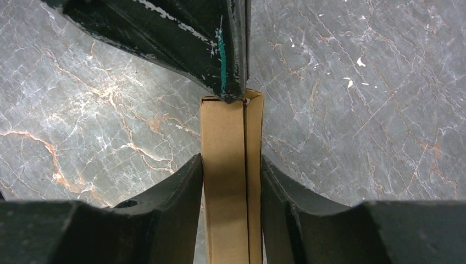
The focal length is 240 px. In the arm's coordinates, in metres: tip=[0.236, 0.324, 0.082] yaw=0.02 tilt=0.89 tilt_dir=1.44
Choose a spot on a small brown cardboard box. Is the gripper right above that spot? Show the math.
Small brown cardboard box: at (230, 121)
Going straight down, the gripper lands at: (229, 159)
Gap right in the image ≈ -0.002 m
Gap up in the image ≈ 0.024 m
Image right, in the arm's axes = (cos(yaw), sin(yaw)) = (cos(0.02), sin(0.02)) = (1.000, 0.020)
Image up, in the arm's axes = (-sin(yaw), cos(yaw)) = (-0.020, 1.000)
Move = gap right * image right + gap up * image up = -0.002 * (1.000, 0.020) + 0.024 * (-0.020, 1.000) = (-0.002, 0.024) m
Goal = tip + move = (0.236, 0.324) + (-0.002, 0.024) = (0.234, 0.348) m
Length of the move = sqrt((-0.002)^2 + 0.024^2) = 0.024 m
Lined up (within 0.02 m)? 0.024 >= 0.02, so no
